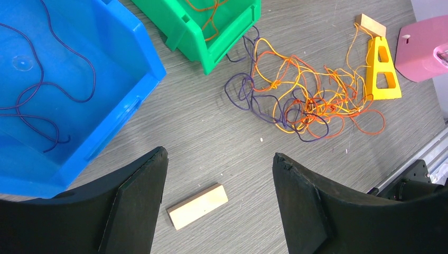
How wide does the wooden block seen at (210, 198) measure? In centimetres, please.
2.8 cm.
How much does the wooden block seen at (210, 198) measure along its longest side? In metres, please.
0.074 m.
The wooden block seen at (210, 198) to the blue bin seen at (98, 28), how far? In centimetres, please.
22.2 cm.
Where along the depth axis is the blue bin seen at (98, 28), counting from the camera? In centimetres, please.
20.6 cm.
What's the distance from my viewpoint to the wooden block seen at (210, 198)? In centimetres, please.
29.2 cm.
